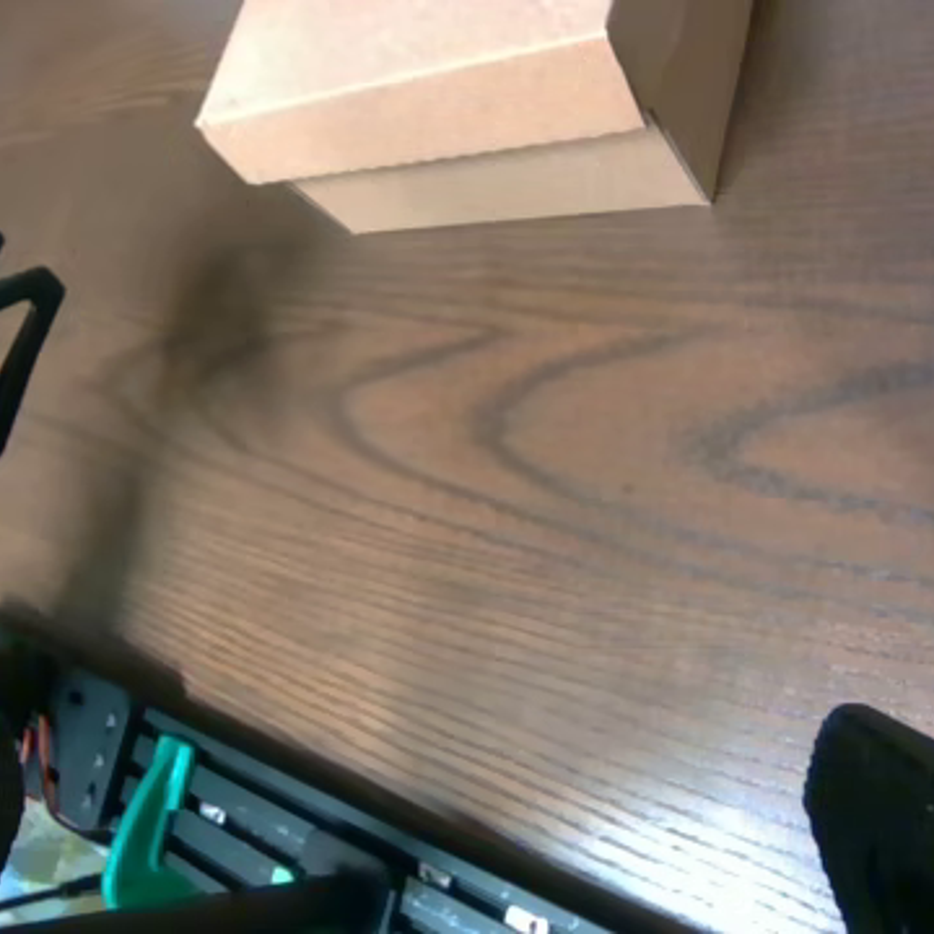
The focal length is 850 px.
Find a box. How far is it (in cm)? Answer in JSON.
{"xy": [439, 112], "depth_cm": 30.4}
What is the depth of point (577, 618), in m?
0.32
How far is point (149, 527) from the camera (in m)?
0.48
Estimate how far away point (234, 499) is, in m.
0.45
